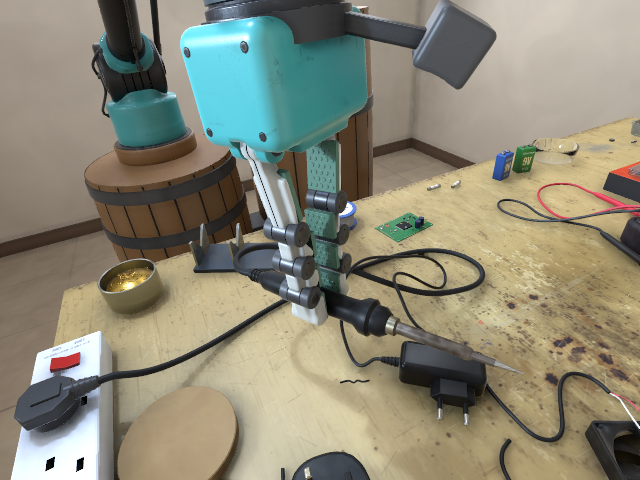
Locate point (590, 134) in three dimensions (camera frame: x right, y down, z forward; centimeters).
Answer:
(57.6, -22.5, 77.0)

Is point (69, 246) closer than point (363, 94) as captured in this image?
No

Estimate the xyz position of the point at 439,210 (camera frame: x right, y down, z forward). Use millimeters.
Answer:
(185, -46, 558)

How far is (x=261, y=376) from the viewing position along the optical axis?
335mm

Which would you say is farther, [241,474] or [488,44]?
[241,474]

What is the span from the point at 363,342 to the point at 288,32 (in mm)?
290

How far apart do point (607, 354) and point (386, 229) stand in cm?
28.2

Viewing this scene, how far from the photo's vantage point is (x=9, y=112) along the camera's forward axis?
1723 millimetres

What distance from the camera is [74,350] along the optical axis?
340 mm

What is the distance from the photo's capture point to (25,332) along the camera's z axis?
148.9 centimetres

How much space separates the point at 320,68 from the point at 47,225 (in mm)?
2408

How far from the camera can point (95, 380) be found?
0.287 meters

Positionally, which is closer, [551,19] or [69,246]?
[551,19]

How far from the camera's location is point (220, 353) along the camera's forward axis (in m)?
0.361

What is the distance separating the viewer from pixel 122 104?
834mm

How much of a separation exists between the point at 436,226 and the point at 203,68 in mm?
432

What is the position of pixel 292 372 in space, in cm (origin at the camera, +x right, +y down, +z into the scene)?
(-2.6, 12.3, 33.6)

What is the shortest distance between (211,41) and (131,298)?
0.346m

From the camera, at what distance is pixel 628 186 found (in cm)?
53.8

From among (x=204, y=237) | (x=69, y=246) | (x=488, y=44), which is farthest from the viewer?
(x=69, y=246)

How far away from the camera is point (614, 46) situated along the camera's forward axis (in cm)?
148.7

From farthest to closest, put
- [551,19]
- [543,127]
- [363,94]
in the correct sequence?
1. [543,127]
2. [551,19]
3. [363,94]

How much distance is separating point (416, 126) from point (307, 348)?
2694mm
